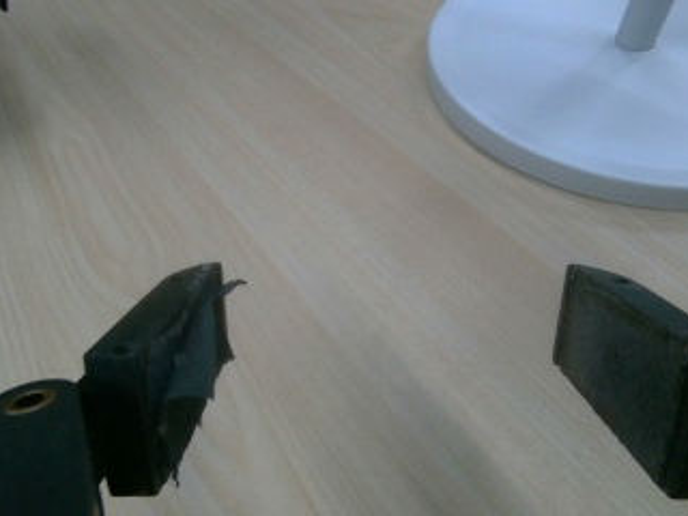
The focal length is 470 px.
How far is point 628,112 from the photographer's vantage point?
0.207m

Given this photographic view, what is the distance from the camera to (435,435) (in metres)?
0.144

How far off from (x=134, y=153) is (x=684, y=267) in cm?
24.7

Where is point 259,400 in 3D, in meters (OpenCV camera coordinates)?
(-0.028, 0.048, 0.156)

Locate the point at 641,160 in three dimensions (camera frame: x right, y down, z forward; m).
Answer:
(0.122, -0.040, 0.189)

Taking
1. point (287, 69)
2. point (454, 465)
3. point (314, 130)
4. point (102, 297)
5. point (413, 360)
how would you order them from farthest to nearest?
point (287, 69), point (314, 130), point (102, 297), point (413, 360), point (454, 465)

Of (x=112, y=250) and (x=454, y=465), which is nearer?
(x=454, y=465)

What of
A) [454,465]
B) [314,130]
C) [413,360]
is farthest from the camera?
[314,130]

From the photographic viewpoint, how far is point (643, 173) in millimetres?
183

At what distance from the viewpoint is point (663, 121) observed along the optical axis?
202mm

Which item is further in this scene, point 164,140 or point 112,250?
point 164,140

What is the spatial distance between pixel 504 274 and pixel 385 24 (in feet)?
0.611

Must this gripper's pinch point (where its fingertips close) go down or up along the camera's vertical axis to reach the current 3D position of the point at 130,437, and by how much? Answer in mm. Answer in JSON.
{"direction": "down", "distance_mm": 19}

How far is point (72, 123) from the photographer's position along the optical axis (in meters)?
0.257

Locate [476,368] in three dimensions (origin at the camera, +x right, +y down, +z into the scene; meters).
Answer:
(0.044, 0.037, 0.155)

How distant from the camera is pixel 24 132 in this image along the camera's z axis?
257 mm

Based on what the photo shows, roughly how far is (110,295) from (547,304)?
0.549 feet

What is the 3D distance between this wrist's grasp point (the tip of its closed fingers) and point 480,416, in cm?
6.4

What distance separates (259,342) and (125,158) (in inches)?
5.20

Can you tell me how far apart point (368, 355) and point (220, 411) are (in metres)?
0.053

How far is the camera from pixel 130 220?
0.210m

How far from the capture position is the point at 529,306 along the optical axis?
0.545ft

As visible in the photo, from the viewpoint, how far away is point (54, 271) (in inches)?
7.78

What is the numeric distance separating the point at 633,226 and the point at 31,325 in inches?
9.42

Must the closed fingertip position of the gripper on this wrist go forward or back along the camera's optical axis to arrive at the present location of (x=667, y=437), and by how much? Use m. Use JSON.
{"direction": "back", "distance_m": 0.041}

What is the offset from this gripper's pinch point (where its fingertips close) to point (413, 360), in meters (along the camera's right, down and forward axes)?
(0.014, 0.028, 0.047)

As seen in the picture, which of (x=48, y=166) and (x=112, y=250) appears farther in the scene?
(x=48, y=166)
